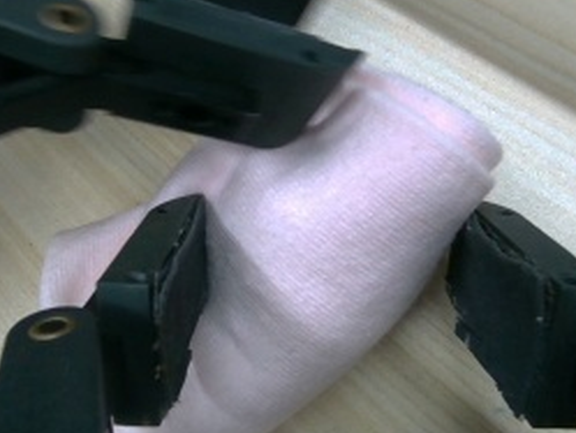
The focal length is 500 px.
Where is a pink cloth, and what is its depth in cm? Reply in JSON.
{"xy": [338, 209], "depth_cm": 7.8}
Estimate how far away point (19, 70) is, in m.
0.07
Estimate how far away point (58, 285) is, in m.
0.10
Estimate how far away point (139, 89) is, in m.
0.08
